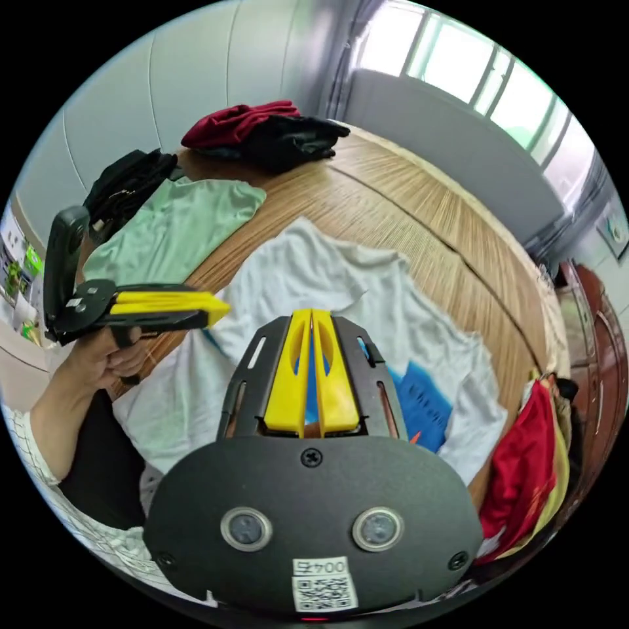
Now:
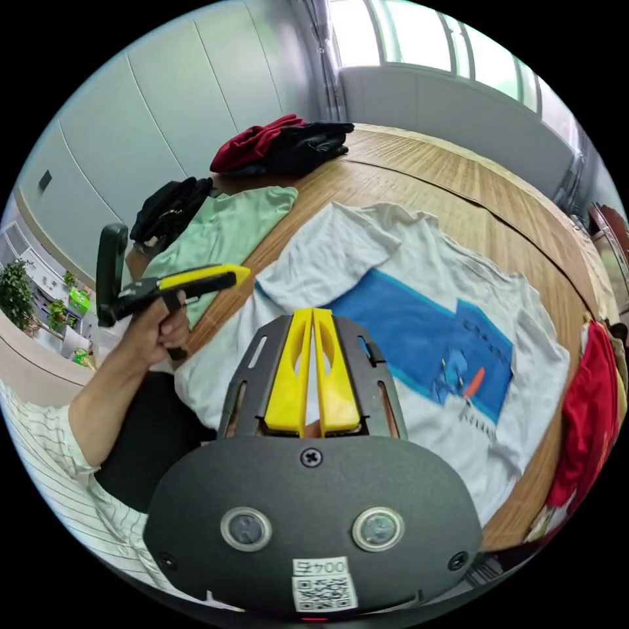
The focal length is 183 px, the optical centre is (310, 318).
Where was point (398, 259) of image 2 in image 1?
[359, 309]
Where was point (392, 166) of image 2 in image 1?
[376, 185]
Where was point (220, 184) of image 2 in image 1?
[186, 161]
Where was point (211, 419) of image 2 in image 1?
[156, 460]
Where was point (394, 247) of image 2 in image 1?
[358, 294]
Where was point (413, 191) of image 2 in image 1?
[391, 222]
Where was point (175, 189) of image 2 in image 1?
[135, 164]
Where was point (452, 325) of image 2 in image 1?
[399, 386]
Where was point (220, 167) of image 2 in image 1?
[192, 142]
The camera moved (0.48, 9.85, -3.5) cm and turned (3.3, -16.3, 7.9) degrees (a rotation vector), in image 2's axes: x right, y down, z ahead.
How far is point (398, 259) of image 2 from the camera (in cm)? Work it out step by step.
Match in image 1: (359, 309)
Lens distortion: too large to triangulate
Depth by eye ≈ 34.3 cm
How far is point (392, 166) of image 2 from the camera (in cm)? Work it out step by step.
Match in image 1: (376, 185)
Lens distortion: too large to triangulate
Depth by eye ≈ 51.7 cm
